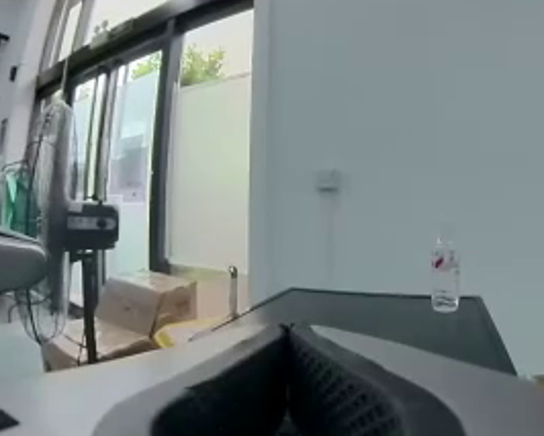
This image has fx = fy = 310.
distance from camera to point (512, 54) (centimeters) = 92
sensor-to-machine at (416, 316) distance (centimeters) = 74
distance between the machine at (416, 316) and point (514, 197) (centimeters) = 66
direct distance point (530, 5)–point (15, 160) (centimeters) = 485
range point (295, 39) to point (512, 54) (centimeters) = 100
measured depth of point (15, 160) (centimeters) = 315
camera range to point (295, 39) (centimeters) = 137
